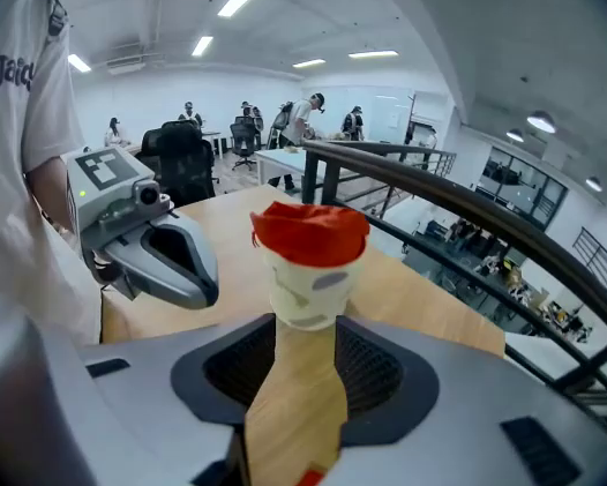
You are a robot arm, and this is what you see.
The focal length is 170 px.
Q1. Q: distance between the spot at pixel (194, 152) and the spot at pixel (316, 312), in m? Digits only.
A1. 1.177

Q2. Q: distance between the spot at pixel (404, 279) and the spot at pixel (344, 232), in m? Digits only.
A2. 0.369

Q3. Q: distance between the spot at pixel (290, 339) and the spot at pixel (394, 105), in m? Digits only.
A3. 5.416

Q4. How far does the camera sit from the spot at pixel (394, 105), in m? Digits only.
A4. 3.450

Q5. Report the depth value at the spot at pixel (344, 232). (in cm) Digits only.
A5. 22.6

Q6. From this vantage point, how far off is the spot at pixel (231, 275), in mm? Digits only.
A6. 451

